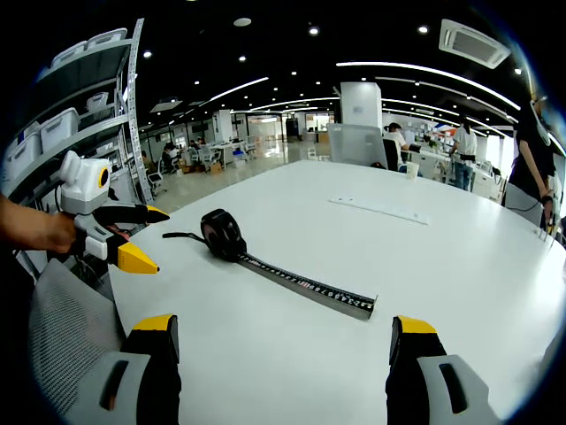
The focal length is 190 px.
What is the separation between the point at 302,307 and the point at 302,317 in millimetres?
16

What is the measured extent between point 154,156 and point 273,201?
6.381 meters

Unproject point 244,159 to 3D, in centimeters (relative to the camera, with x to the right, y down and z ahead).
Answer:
(-111.9, -186.1, 491.1)

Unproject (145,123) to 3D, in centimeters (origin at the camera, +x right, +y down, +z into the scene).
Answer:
(-468.5, -347.2, 428.4)

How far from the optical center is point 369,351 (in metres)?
0.162

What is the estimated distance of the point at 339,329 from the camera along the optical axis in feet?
0.640

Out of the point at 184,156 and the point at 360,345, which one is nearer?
the point at 360,345

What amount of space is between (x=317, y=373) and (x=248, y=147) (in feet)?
17.740

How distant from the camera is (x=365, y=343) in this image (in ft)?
0.567

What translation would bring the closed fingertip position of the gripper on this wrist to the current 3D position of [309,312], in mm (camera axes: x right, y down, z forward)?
(29, 50, 97)

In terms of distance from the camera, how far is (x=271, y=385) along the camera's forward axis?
0.462 feet

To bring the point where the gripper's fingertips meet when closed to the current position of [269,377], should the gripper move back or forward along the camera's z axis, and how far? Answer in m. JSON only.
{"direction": "forward", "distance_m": 0.024}

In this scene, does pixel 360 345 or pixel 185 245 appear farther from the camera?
pixel 185 245

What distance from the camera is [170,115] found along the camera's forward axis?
4.578 meters

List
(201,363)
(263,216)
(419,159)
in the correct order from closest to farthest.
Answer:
(201,363) → (263,216) → (419,159)

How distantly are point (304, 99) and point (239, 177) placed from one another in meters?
3.385

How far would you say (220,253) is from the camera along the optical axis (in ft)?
1.092

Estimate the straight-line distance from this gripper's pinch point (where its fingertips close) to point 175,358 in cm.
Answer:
8.4

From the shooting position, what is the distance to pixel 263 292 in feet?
0.858

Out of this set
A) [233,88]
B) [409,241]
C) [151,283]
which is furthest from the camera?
[233,88]

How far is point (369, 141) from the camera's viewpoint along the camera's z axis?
3.606 ft

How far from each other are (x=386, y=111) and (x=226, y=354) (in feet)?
23.042

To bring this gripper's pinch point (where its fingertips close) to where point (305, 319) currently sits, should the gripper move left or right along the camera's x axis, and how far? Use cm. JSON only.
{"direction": "right", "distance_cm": 2.2}

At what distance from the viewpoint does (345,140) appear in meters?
1.122

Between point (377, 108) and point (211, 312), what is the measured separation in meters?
5.128

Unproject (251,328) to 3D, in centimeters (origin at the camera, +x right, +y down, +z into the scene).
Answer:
(-4.1, 12.7, 20.8)

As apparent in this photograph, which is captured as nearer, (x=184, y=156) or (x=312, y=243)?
(x=312, y=243)
